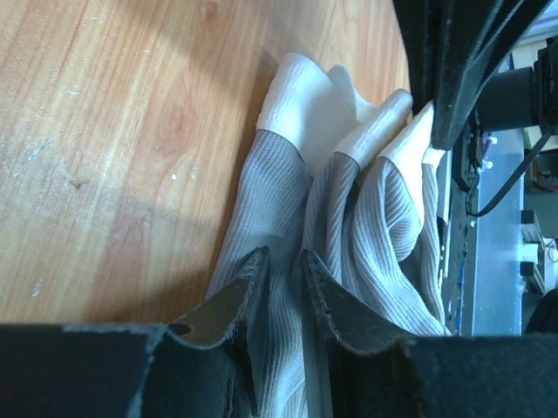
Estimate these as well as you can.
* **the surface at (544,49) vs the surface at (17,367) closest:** The surface at (17,367)
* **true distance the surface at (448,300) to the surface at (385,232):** 10.6 in
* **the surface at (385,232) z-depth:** 5.3 in
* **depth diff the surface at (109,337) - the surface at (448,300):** -12.8 in
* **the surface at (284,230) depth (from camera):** 5.9 in
